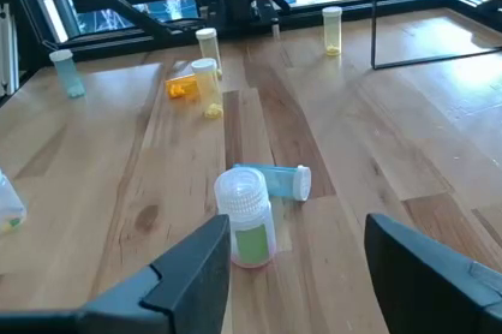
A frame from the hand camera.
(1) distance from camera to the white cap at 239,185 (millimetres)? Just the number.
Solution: 232
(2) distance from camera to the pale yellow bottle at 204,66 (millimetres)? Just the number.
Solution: 408
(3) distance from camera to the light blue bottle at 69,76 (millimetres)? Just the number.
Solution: 534
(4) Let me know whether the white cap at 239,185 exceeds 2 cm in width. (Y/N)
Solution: Y
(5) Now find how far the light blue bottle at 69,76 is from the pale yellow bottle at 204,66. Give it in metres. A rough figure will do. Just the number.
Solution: 0.24
